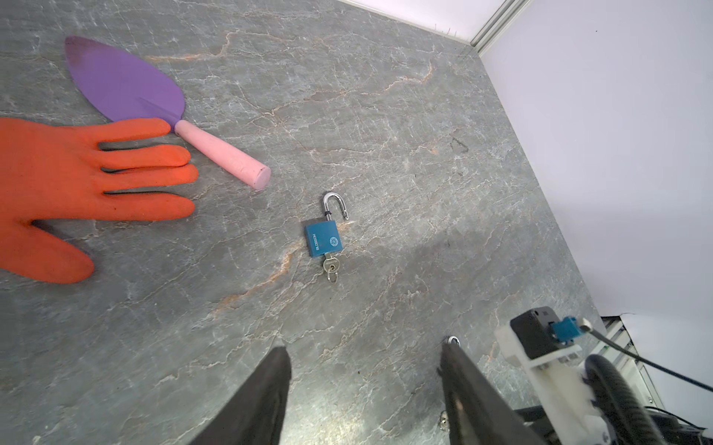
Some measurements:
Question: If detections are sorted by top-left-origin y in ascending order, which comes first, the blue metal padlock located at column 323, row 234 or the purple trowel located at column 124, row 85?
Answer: the purple trowel

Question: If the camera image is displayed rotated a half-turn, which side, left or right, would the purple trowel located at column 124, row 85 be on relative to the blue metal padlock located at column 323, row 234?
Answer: right

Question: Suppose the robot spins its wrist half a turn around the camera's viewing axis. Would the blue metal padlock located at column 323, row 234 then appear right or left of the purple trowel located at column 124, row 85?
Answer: left

